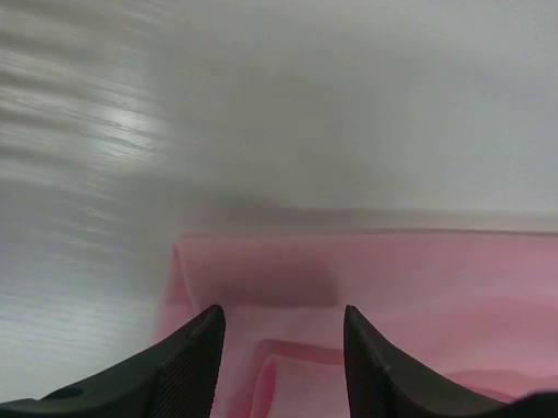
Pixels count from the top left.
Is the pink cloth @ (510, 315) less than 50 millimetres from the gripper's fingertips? no
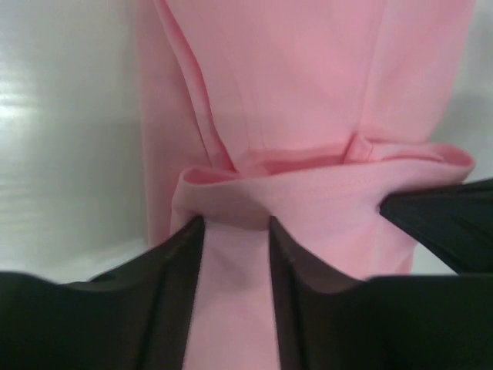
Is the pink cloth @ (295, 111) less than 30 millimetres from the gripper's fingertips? no
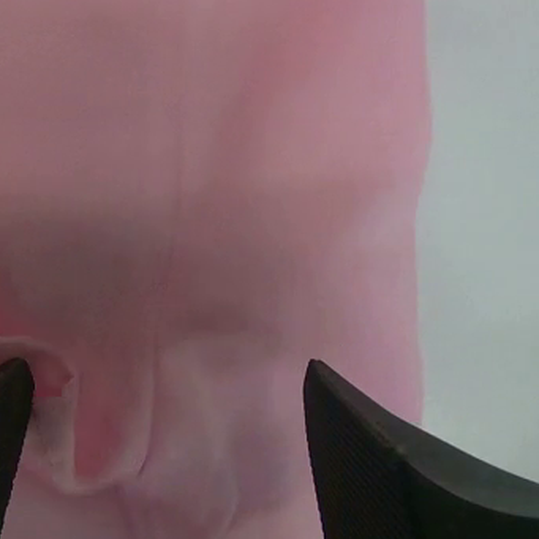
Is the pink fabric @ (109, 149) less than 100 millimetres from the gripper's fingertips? yes
